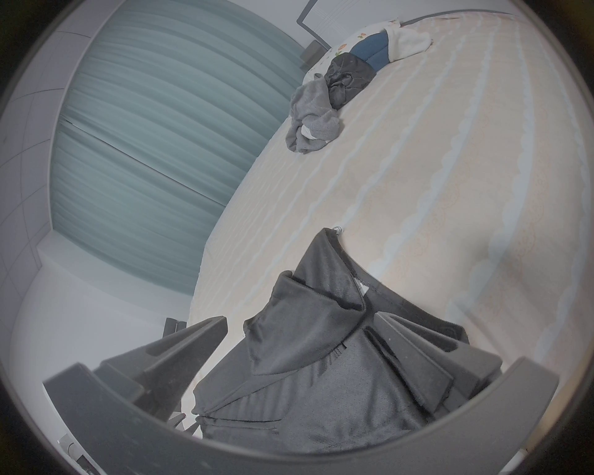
The distance between the camera and the point at (316,280) comes out to 18.8 cm.
The straight-line distance between the point at (328,322) and the point at (385,233) is 10.8 cm.
Between the point at (222,178) and the point at (385,233), the one lying at greater depth is the point at (222,178).
Compared with the point at (399,313), the point at (328,322) is farther from the lens by 3.9 cm.
In camera coordinates, the point at (170,303) has a depth of 199.2 cm.
Measured from the camera, the point at (300,368) is 14.8 cm away.
The Euclidean distance from the point at (316,280) to the point at (170,303) measures 286.3 cm.
